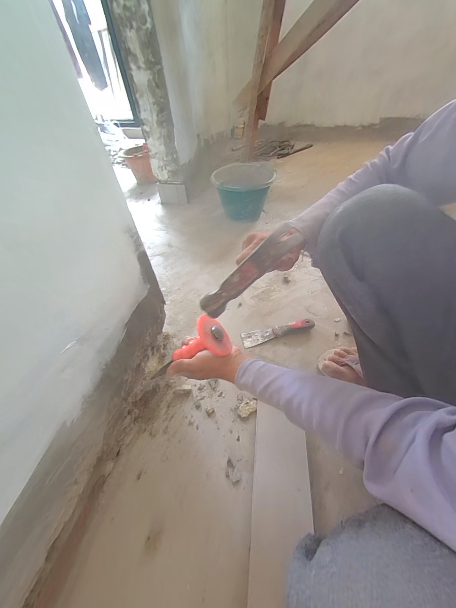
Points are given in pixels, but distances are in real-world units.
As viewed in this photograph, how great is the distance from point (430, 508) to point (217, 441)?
1.180 feet

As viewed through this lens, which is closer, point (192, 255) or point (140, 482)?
point (140, 482)

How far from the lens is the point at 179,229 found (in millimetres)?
969

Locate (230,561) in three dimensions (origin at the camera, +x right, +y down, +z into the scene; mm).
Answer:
(4, 396, 339)

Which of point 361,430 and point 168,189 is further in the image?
point 168,189

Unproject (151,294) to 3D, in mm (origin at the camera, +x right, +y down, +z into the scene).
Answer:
(-142, -18, 412)

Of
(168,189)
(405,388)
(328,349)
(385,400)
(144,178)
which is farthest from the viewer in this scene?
(144,178)

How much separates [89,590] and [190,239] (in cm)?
91.7

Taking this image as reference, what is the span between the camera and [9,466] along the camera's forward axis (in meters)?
0.202

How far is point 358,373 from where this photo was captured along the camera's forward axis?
48.9cm

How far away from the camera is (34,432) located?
222 mm

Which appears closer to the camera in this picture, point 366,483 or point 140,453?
point 366,483

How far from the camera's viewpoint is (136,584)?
0.329m

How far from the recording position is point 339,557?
14.1cm

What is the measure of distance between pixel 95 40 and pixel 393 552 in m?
2.179

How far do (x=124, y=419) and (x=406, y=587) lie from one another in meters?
0.407

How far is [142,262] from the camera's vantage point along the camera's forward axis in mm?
369

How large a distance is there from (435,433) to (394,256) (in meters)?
0.170

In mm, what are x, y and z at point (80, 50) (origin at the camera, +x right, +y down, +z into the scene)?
(-882, -1520, 1322)

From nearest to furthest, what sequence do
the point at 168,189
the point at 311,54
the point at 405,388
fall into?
the point at 405,388
the point at 168,189
the point at 311,54

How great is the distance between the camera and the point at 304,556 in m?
0.173

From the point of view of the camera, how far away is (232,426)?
0.462m

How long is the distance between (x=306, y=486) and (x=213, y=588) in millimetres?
194
